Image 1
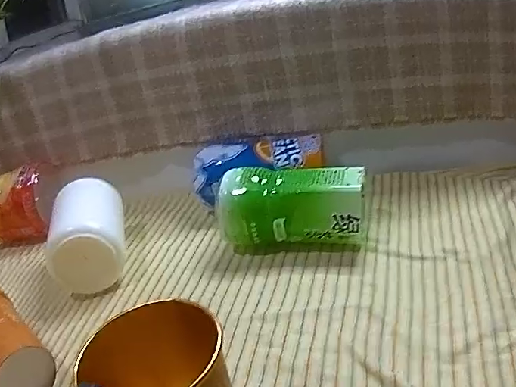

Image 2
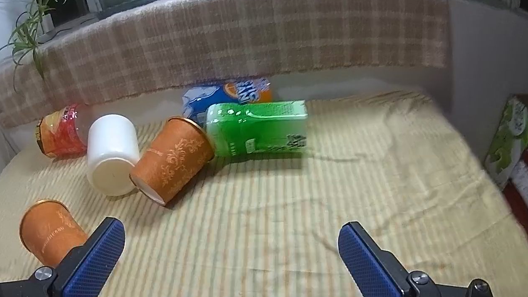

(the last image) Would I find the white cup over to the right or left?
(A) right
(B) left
B
